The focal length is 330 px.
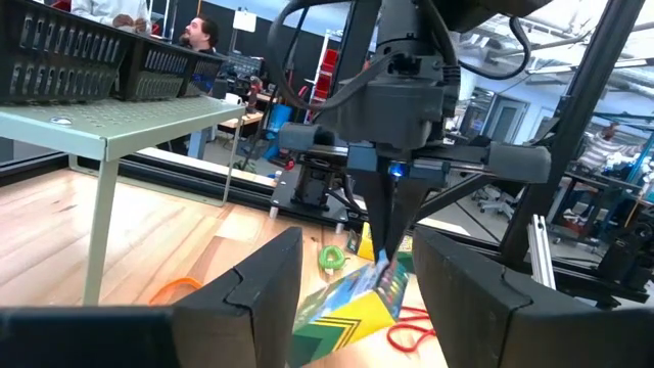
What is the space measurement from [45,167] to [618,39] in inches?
32.18

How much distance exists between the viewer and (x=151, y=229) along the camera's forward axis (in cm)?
38.8

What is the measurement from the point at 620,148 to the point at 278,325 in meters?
4.68

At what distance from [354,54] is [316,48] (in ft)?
11.36

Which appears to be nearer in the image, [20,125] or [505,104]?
[20,125]

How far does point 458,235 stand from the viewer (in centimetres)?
61.7

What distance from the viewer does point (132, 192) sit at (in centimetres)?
46.4

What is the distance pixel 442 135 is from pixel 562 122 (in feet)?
1.36

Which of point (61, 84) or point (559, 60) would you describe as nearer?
point (61, 84)

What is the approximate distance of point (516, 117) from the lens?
12.441ft

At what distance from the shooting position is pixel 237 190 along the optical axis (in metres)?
0.53

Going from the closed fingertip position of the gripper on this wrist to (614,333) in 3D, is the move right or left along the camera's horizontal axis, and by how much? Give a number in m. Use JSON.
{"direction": "right", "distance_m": 0.024}

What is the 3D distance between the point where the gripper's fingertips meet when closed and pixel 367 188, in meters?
0.13

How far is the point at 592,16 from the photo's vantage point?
332.0 centimetres

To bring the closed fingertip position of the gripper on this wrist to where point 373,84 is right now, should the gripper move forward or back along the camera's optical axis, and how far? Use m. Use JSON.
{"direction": "forward", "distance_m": 0.067}

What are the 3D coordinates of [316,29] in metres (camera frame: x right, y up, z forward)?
(-0.147, 1.717, 3.586)

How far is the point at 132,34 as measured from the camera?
0.775 feet

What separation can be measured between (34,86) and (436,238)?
0.733 feet

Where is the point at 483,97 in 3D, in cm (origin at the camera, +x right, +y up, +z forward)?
(182.5, 105.9, 389.8)

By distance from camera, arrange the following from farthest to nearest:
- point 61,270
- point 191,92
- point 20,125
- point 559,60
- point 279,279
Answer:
1. point 559,60
2. point 191,92
3. point 61,270
4. point 20,125
5. point 279,279

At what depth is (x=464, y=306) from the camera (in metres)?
0.07

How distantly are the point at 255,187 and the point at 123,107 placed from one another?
328 mm

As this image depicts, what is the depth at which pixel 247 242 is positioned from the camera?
42.1cm

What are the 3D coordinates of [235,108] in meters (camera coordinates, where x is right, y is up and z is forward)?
(-0.115, 0.095, 0.403)

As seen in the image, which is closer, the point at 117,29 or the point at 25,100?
the point at 25,100

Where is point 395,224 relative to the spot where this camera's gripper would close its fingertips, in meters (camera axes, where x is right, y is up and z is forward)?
(0.037, -0.007, 0.125)

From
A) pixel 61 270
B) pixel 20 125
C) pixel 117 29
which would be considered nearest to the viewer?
pixel 20 125
